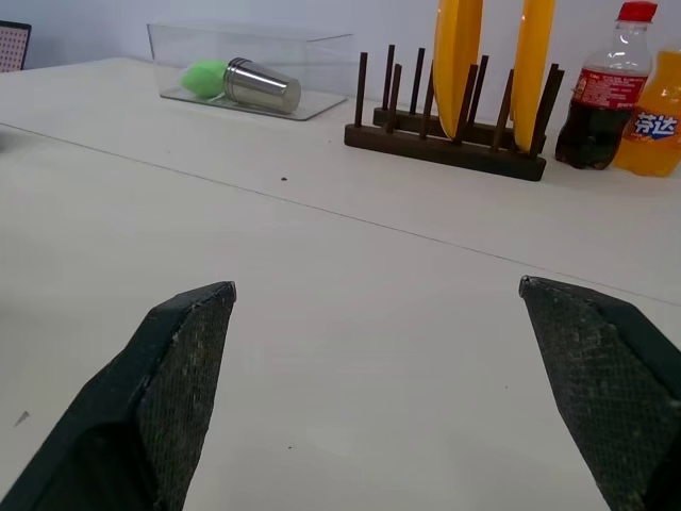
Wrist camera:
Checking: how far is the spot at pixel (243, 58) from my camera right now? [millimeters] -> Roughly 536 millimeters.
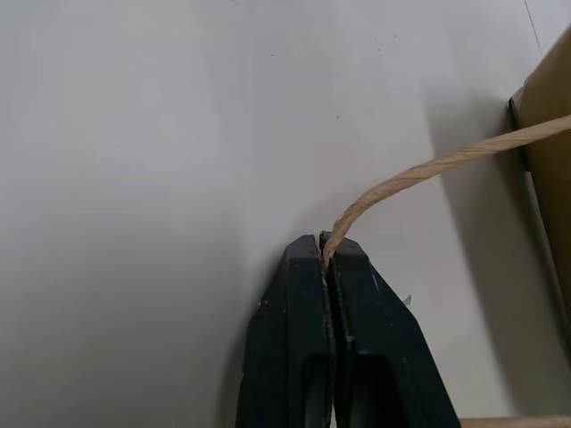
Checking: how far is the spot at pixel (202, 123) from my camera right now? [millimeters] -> Roughly 93 millimeters.
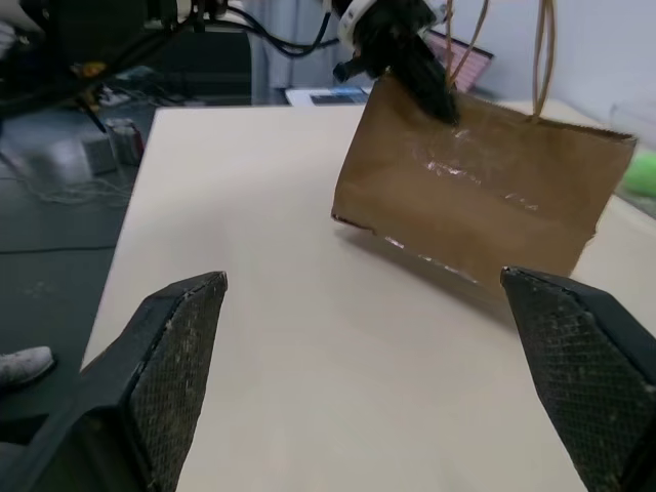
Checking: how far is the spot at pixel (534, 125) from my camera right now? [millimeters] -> Roughly 293 millimeters.
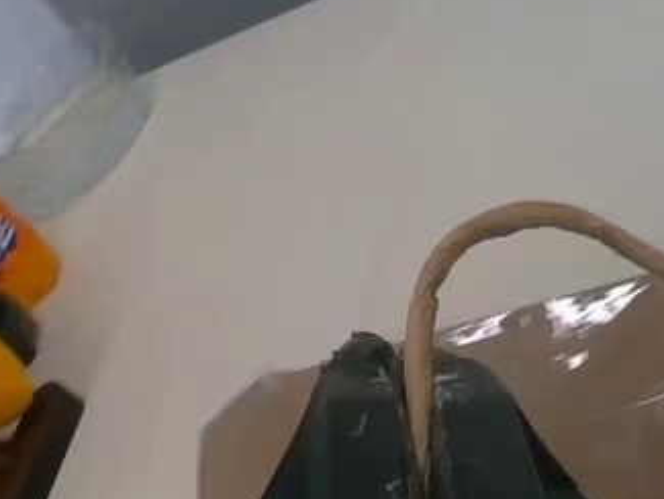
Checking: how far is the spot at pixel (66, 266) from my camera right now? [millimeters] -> Roughly 523 millimeters.
